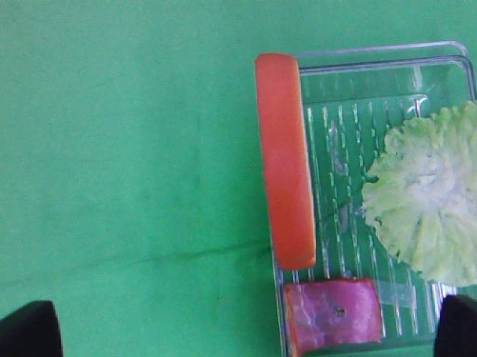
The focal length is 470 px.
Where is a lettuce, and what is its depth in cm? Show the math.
Position in the image: (445, 208)
Edge pixels: (427, 118), (463, 286)
Span in the image = sqrt((463 - 427)^2 + (286 - 118)^2) = 172 px
Actual span ≈ 11.5 cm
Depth = focal length * actual span / span in the image = 470 * 11.5 / 172 = 31.4 cm
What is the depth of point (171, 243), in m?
0.322
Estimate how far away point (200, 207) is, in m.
0.325
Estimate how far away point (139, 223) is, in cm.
32.2
